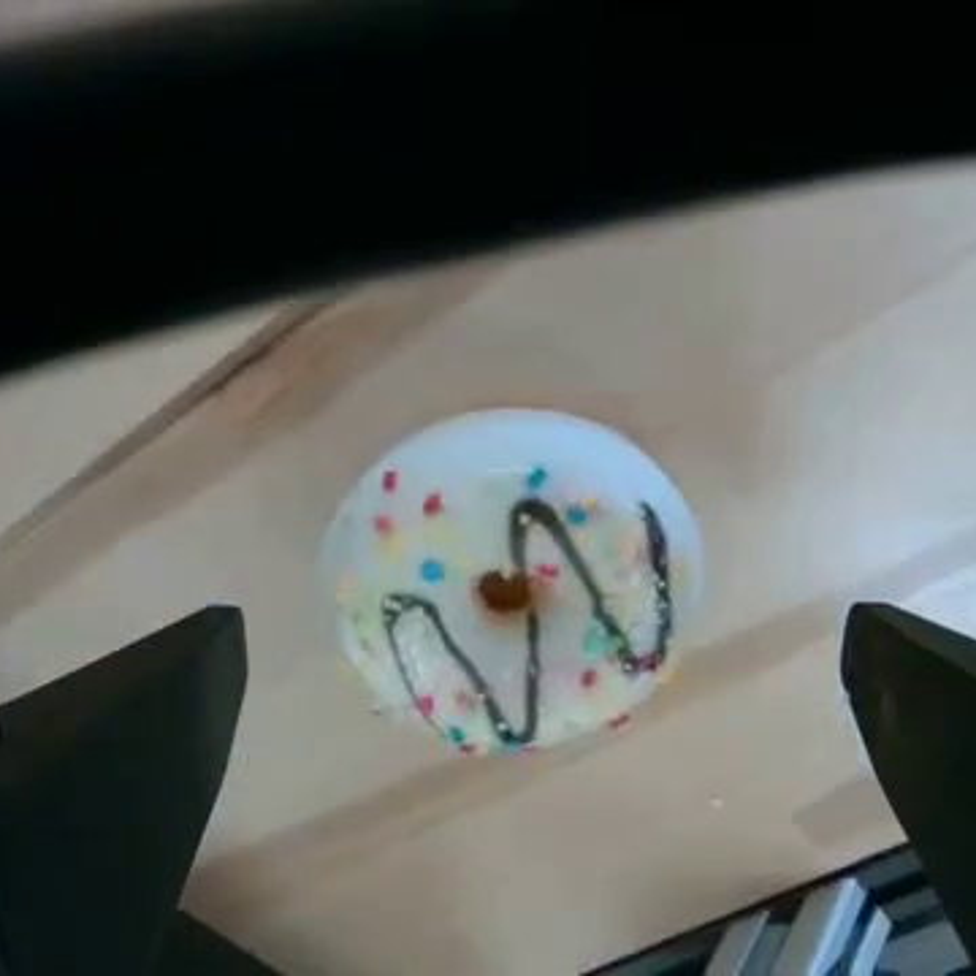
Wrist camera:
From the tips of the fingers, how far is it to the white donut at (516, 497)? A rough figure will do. 2 centimeters
